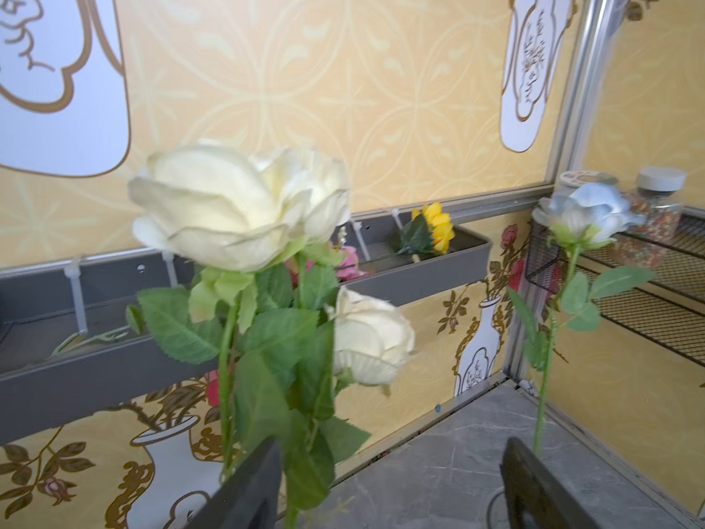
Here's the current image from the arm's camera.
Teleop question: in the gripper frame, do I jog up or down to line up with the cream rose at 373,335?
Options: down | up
down
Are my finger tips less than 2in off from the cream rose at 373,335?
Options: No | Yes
No
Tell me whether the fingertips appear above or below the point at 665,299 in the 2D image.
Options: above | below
below
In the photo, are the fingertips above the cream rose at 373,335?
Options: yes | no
no
